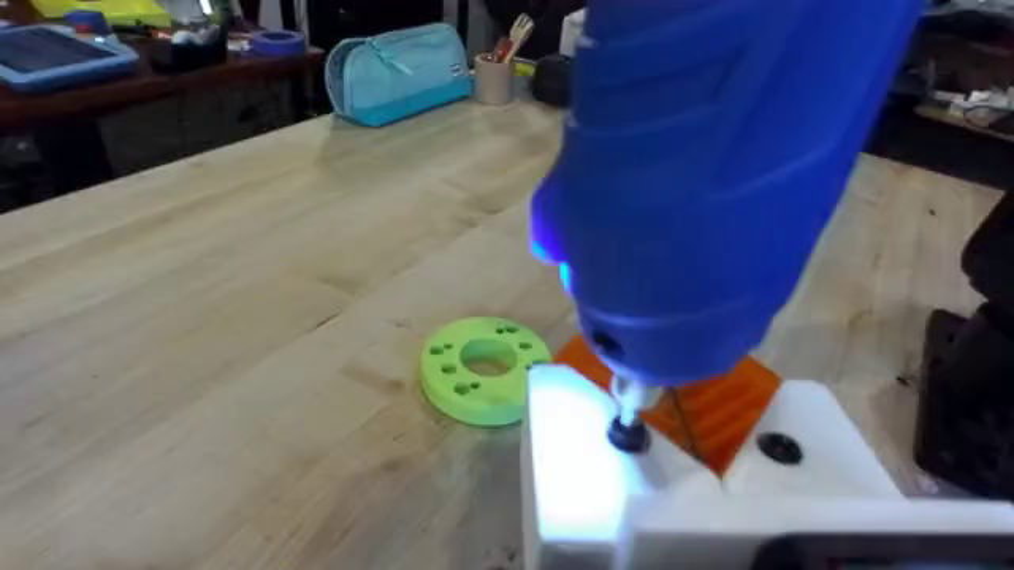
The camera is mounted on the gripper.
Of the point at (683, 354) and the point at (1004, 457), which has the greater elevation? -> point at (683, 354)
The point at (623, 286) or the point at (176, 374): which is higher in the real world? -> point at (623, 286)
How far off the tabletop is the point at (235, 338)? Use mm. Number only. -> 0
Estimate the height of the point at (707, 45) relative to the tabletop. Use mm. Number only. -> 269
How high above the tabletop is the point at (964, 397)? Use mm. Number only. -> 19
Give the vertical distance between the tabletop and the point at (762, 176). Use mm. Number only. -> 254
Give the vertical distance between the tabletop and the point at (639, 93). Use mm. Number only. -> 262
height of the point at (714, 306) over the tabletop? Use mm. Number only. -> 232
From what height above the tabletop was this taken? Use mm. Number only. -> 284
